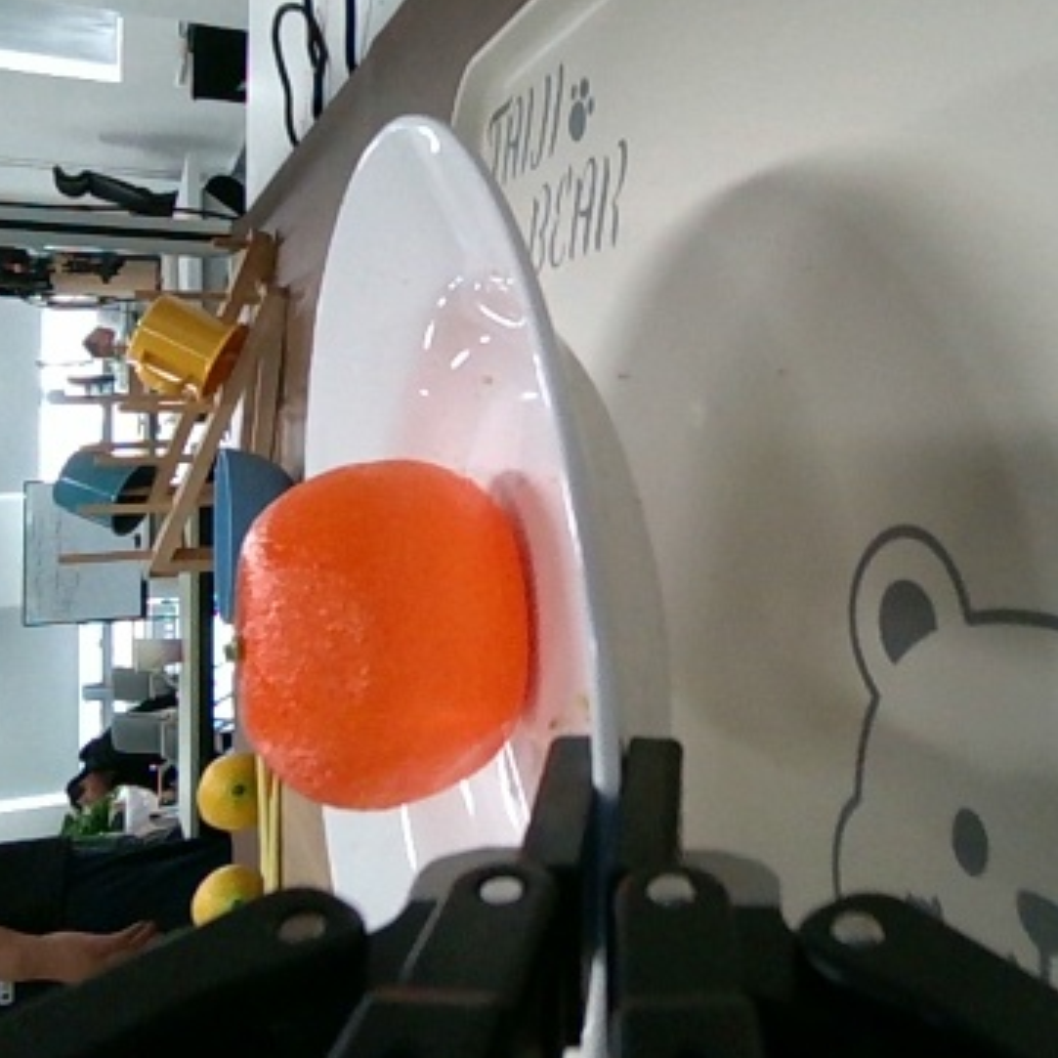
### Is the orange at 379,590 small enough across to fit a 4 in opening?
Yes

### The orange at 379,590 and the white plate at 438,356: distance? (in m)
Approximately 0.068 m

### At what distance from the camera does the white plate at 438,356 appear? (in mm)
Approximately 266 mm

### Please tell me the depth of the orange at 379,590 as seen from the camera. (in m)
Approximately 0.216 m

